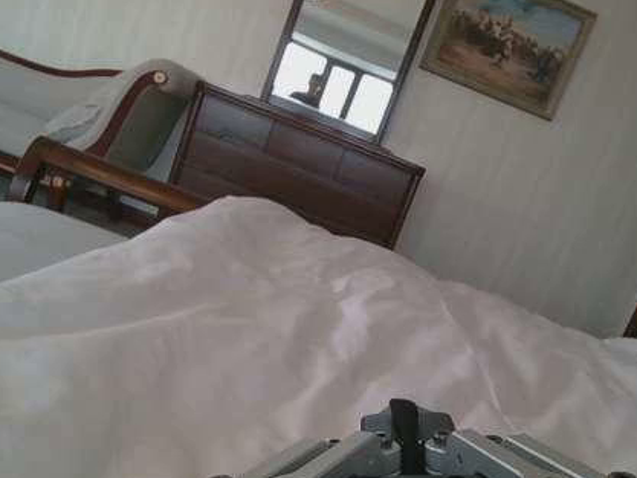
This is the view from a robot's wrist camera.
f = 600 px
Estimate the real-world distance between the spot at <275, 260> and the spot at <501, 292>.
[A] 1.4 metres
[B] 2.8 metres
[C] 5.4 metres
B
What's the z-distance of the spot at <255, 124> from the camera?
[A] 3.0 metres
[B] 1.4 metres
A
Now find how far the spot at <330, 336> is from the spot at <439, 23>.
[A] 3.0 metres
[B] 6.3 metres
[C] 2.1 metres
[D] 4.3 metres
A
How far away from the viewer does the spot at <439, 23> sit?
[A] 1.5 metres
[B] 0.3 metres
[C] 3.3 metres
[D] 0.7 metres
C
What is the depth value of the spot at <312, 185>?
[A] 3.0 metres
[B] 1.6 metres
A
